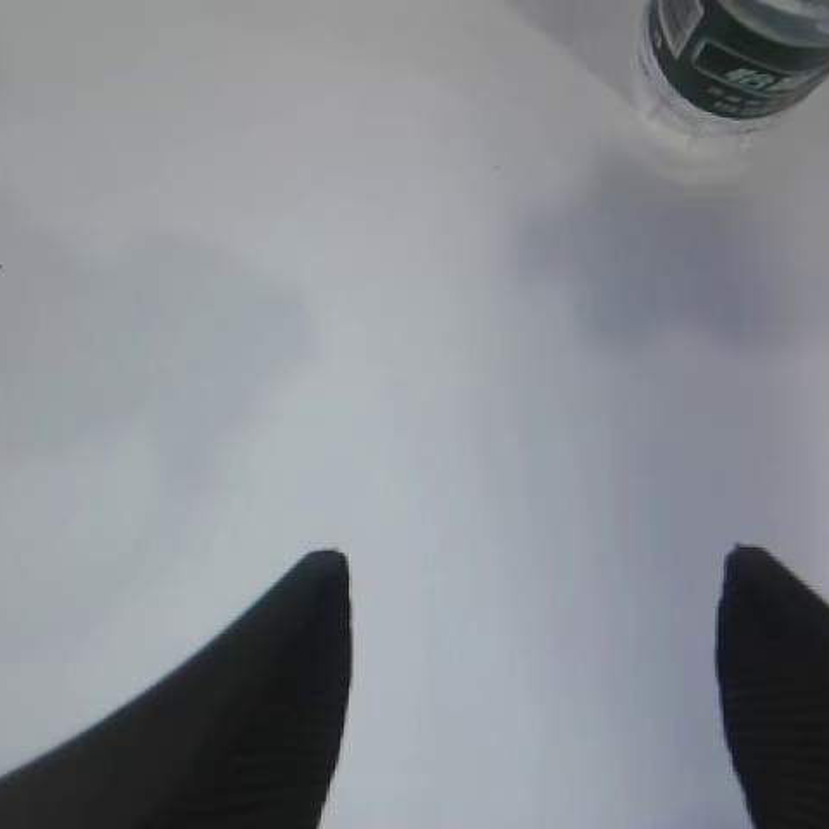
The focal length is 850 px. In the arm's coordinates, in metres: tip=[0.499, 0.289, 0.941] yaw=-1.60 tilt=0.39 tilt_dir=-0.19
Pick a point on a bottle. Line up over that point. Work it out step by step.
Bottle: pixel (727, 64)
Where the gripper would land: (495, 494)
Error right in the picture ≈ 0.057 m
Error up in the picture ≈ 0.118 m
Picture right, in the arm's axes = (cos(yaw), sin(yaw)) = (cos(-1.60), sin(-1.60)) = (-0.029, -1.000)
Picture up, in the arm's axes = (-sin(yaw), cos(yaw)) = (1.000, -0.029)
Move = error right × picture right + error up × picture up = 0.057 × (-0.029, -1.000) + 0.118 × (1.000, -0.029) = (0.116, -0.060) m
Target = tip + move = (0.499, 0.289) + (0.116, -0.060) = (0.615, 0.229) m
Distance to move = √(0.116² + (-0.060)²) = 0.131 m
Lined up already (within 0.02 m)? 0.131 ≥ 0.02, so no
